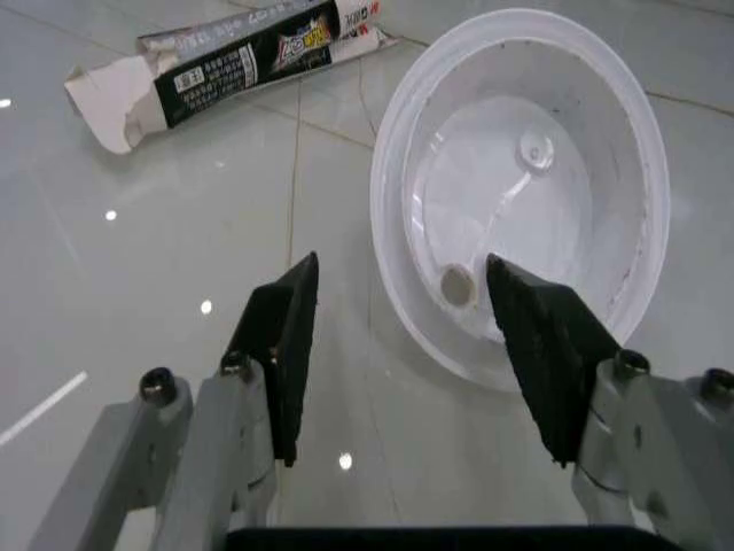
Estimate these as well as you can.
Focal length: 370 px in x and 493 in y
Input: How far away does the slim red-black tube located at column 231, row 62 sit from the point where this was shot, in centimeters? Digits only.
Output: 20.7
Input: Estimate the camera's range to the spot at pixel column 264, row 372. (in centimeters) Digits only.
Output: 8.5
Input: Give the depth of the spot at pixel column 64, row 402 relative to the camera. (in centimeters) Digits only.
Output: 11.6
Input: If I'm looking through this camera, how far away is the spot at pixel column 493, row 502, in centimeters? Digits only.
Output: 10.6
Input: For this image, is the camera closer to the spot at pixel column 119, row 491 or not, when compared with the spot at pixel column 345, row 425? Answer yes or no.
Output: yes
